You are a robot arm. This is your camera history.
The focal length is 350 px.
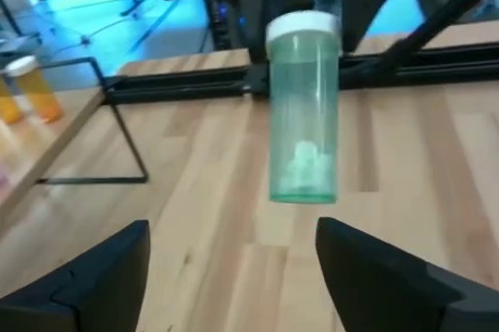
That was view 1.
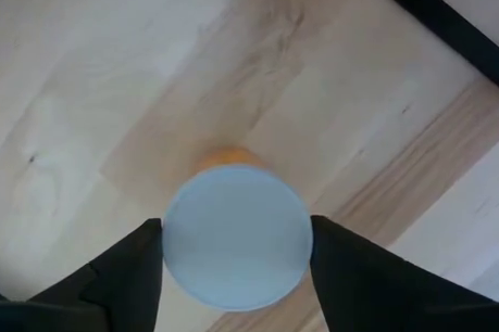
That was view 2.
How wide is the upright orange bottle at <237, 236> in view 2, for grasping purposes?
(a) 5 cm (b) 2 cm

a

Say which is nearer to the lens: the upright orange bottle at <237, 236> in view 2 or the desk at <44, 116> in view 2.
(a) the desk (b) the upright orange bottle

b

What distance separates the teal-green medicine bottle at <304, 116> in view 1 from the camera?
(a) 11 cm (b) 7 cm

a

